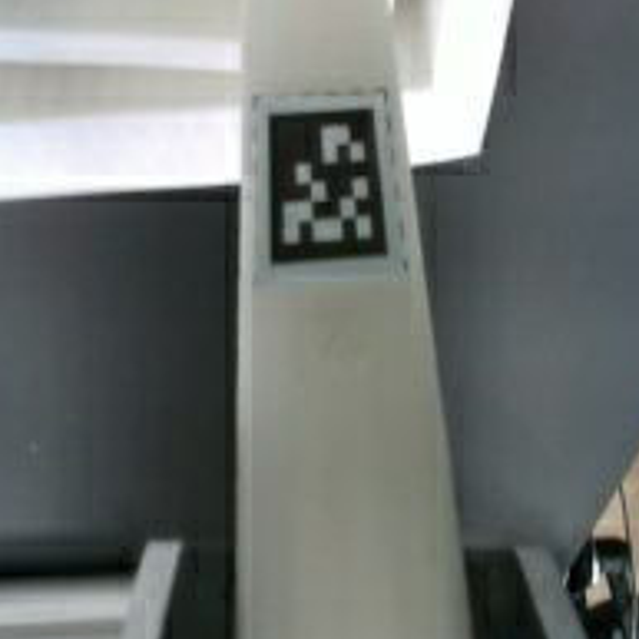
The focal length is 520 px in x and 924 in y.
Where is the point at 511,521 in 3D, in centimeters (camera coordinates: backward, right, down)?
(-42.9, 15.5, 9.2)

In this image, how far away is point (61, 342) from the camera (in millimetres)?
282

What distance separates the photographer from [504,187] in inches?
9.44

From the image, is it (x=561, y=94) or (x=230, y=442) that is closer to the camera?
(x=561, y=94)

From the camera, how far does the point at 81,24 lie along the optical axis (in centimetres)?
16.0

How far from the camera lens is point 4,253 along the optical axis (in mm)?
245

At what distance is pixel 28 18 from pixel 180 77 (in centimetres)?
4.7

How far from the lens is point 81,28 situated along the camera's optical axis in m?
0.160

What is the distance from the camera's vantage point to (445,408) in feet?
1.098

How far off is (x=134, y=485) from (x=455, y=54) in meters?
0.287

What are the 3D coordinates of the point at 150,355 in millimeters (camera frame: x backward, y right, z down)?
(-291, -94, 11)

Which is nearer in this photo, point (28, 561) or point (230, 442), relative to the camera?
point (230, 442)

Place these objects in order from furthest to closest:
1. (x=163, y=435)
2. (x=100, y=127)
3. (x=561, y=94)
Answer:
(x=163, y=435)
(x=561, y=94)
(x=100, y=127)

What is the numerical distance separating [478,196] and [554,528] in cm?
26.5

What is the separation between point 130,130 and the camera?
0.170m

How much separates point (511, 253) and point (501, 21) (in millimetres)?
116

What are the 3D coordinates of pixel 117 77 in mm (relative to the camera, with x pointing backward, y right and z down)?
(-168, -65, -44)

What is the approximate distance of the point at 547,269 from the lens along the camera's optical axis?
27.1 centimetres

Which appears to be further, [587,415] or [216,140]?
[587,415]

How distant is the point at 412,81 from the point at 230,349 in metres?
0.155

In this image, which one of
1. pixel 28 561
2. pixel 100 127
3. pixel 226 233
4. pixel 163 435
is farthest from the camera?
pixel 28 561

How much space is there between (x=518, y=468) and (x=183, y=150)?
0.963ft

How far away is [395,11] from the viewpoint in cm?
18.0
